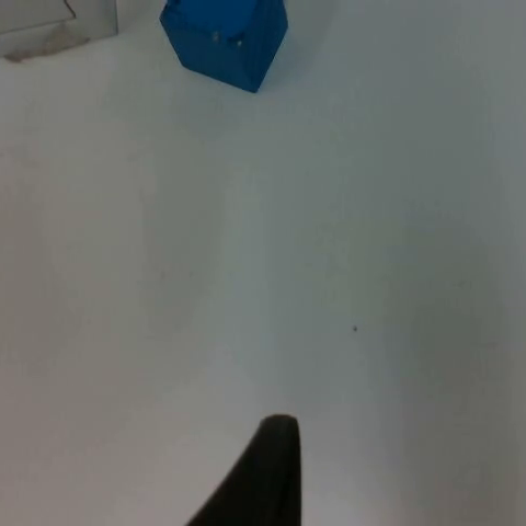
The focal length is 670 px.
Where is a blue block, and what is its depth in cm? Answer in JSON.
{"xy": [226, 41], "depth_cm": 35.5}
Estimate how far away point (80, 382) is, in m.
0.361
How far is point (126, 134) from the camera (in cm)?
39.7
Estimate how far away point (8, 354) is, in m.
0.368
